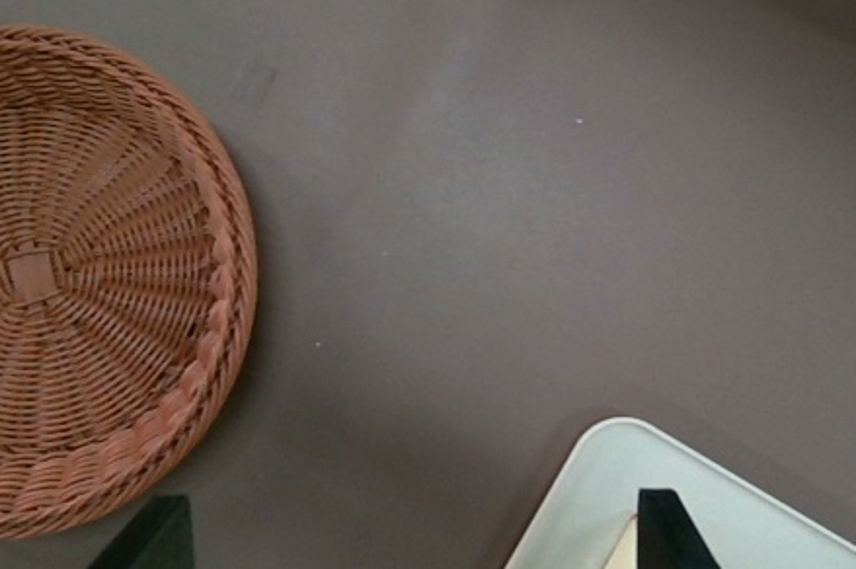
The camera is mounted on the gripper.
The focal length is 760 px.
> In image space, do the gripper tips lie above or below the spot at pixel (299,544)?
above
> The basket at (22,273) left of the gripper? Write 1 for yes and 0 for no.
1
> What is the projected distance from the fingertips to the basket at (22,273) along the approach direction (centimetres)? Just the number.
31.2
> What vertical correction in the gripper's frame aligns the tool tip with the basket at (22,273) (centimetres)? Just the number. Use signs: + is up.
-3.0
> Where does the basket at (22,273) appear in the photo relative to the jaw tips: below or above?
above
